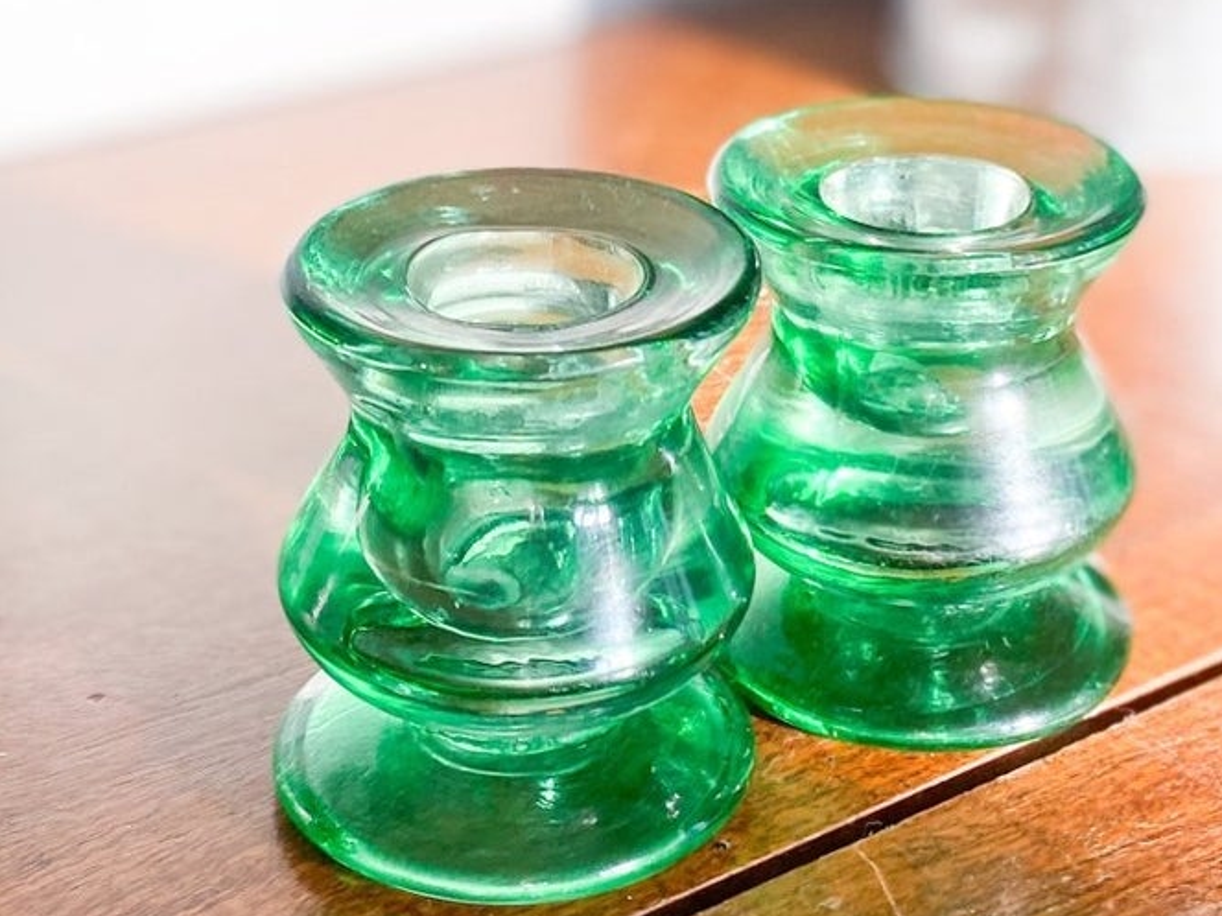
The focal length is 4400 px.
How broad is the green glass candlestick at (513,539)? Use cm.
4.5 cm
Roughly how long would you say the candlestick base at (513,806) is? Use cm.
4.7 cm
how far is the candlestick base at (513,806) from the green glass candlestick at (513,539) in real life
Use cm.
3.0 cm
